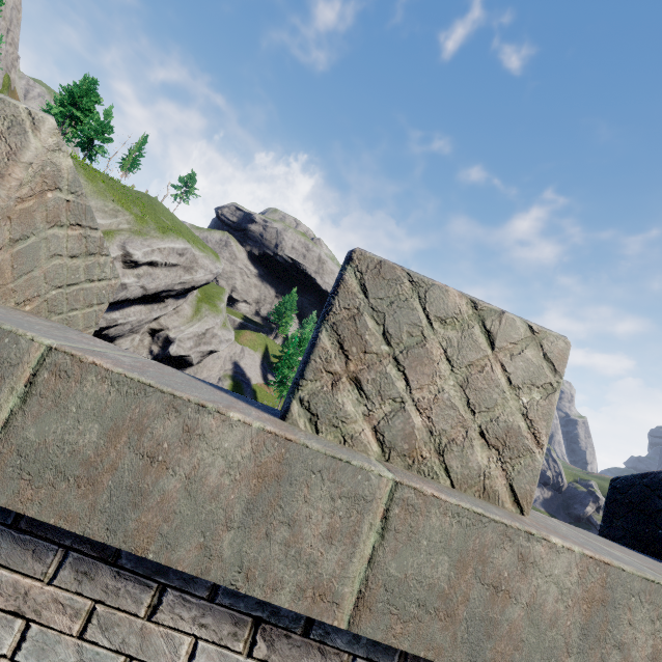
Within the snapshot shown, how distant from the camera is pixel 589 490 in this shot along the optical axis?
76244 millimetres

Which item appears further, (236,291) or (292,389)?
(236,291)

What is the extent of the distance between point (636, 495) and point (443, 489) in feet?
8.28

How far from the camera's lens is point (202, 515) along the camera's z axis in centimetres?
115

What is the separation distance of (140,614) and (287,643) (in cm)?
54

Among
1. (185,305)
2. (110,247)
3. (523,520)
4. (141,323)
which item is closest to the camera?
(523,520)

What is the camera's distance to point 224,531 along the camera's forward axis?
1154 mm

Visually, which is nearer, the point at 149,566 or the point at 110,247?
the point at 149,566

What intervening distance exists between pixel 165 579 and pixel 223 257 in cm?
7534

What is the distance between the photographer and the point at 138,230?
3311 cm

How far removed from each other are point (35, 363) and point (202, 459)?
674 millimetres

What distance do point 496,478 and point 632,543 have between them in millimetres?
2096

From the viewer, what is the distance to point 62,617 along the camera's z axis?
1.15m

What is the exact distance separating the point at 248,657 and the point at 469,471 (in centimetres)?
119

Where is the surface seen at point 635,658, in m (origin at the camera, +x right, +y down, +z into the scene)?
(1.16, 1.24, 1.26)

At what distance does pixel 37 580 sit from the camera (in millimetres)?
1161

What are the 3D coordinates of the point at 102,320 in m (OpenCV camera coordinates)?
(-22.95, -1.07, 33.36)

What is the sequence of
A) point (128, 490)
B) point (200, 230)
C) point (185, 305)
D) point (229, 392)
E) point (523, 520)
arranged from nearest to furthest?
1. point (128, 490)
2. point (523, 520)
3. point (229, 392)
4. point (185, 305)
5. point (200, 230)

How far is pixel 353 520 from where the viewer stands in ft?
3.98

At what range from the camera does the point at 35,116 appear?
1664mm

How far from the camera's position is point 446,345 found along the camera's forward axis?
174 centimetres

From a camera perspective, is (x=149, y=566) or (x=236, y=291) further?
(x=236, y=291)

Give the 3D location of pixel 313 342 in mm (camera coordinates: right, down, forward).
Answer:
(-86, 62, 1686)
